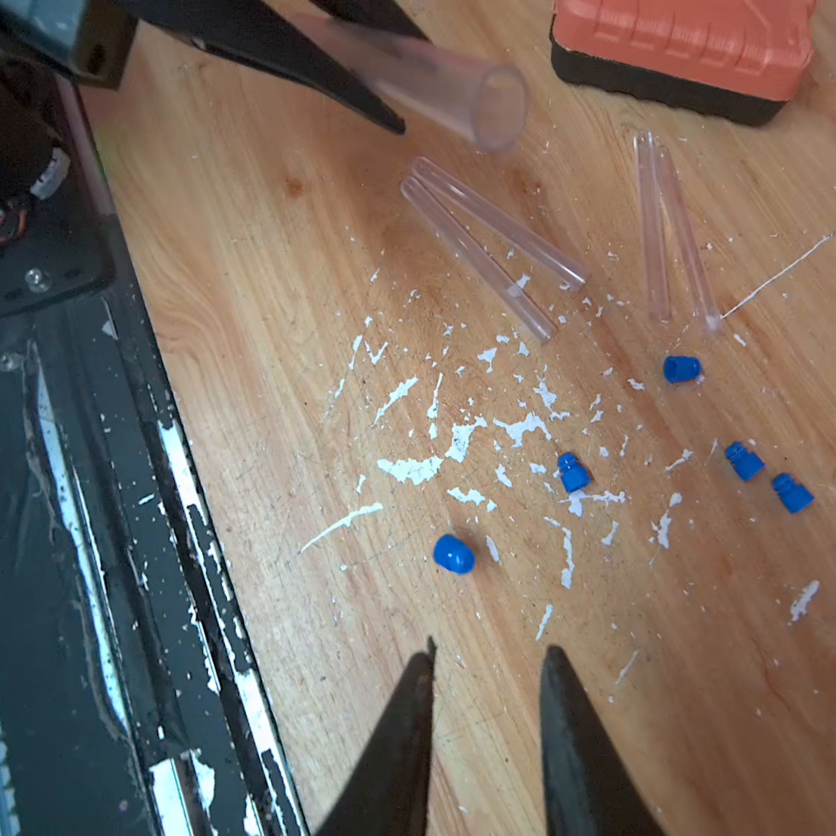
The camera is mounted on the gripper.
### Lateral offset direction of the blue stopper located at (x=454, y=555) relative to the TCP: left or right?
Left

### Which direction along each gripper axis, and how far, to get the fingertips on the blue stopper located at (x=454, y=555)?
0.021 m left, 0.100 m down, 0.140 m forward

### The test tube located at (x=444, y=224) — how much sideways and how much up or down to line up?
0.035 m left, 0.048 m up

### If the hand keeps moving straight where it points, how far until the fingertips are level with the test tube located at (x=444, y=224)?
0.291 m

